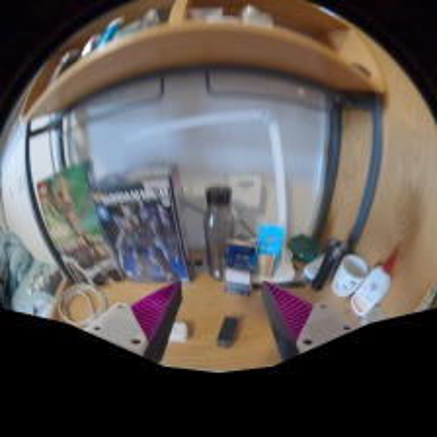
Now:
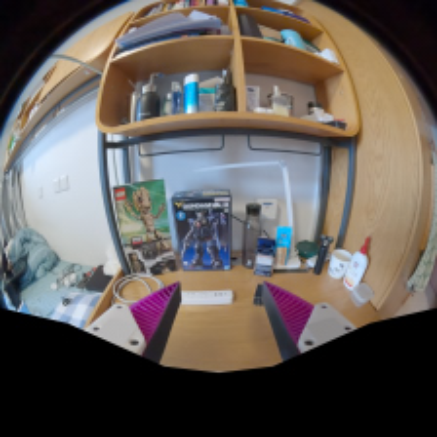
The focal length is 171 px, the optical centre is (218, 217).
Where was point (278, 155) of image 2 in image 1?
[262, 110]
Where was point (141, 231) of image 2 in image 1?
[69, 235]
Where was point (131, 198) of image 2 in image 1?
[52, 193]
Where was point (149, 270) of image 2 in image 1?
[91, 281]
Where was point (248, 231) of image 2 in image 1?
[211, 229]
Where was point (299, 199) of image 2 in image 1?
[295, 178]
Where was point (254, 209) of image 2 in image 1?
[219, 197]
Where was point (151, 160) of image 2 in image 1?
[86, 136]
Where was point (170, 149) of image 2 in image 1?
[106, 116]
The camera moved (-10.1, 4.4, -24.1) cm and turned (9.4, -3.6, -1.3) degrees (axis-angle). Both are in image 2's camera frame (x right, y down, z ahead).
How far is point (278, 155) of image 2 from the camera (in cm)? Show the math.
Same point in image 1: (262, 110)
Lens distortion: too large to triangulate
Estimated depth: about 66.3 cm
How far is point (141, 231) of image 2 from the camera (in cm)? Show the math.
Same point in image 1: (69, 235)
Lens distortion: too large to triangulate
Estimated depth: about 57.4 cm
